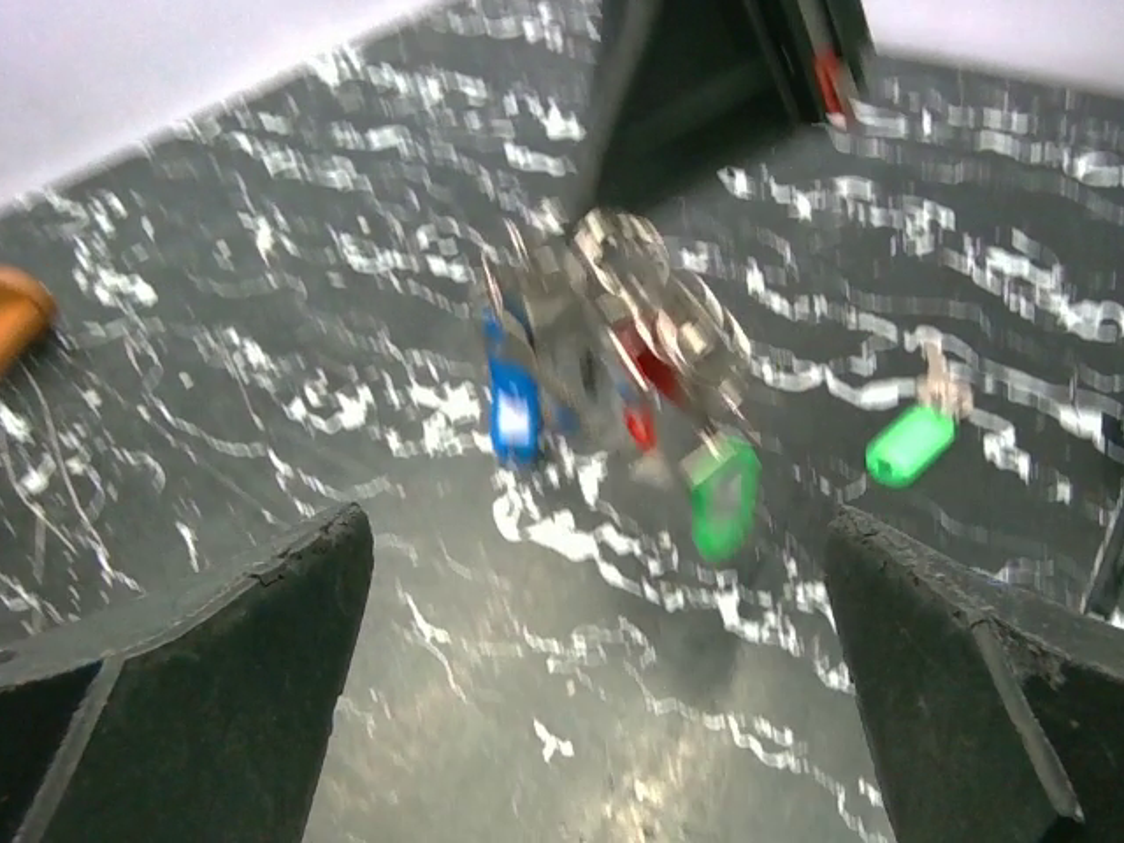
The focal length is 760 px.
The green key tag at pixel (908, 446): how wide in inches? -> 1.0 inches.
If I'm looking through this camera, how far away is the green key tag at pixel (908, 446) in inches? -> 13.0 inches.
